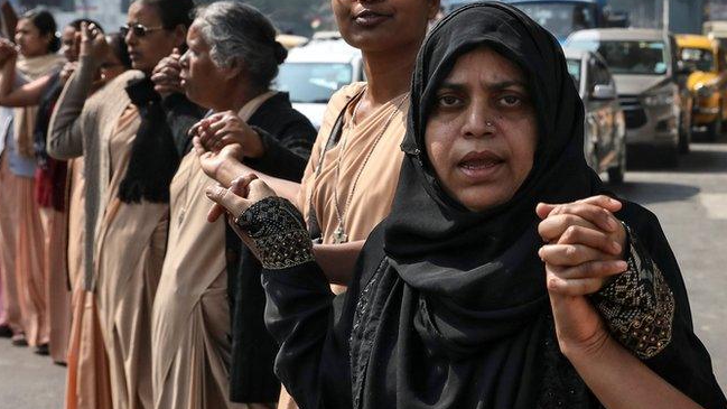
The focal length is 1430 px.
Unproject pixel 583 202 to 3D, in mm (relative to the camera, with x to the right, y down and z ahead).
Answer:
(269, -3, 1773)

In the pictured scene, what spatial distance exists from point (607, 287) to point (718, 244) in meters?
10.5

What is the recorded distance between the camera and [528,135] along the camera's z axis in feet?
7.03

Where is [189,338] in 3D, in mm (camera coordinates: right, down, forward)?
(-504, 390, 4134)

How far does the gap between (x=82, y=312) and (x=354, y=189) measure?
2653 millimetres

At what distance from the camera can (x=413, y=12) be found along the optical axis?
3321 mm

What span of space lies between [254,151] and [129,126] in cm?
159

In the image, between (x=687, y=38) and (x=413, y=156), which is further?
(x=687, y=38)

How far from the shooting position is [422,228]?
2152 millimetres

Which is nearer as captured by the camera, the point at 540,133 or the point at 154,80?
the point at 540,133

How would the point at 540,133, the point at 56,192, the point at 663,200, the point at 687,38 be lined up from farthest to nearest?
the point at 687,38, the point at 663,200, the point at 56,192, the point at 540,133

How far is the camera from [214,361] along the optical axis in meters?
4.15

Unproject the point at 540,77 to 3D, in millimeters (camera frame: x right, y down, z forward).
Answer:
(261, -187, 2135)

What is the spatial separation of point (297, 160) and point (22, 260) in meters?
5.10

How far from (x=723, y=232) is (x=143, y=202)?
8860 millimetres

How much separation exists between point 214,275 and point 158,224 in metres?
0.73

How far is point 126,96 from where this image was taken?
5.16 meters

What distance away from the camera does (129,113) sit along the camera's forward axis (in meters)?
5.06

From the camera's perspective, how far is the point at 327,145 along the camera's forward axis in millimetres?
3274

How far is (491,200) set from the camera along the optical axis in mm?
2110

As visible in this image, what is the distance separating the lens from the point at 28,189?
27.5 feet

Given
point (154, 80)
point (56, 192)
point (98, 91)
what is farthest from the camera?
point (56, 192)

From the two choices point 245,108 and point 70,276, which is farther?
point 70,276
